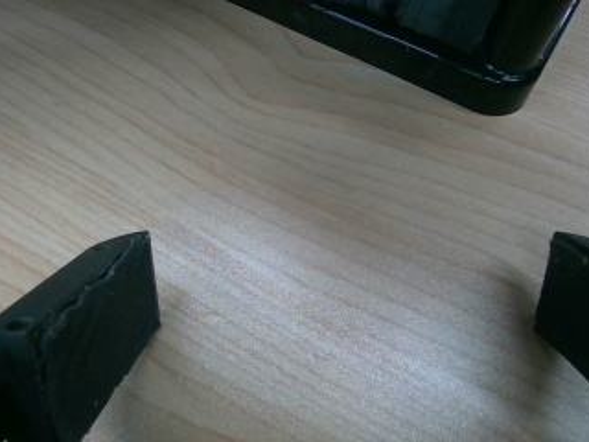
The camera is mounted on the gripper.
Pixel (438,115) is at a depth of 0.122 meters.
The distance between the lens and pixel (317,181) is 0.114 meters.
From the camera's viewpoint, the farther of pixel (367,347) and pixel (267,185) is pixel (267,185).
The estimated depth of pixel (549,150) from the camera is 0.115 meters.
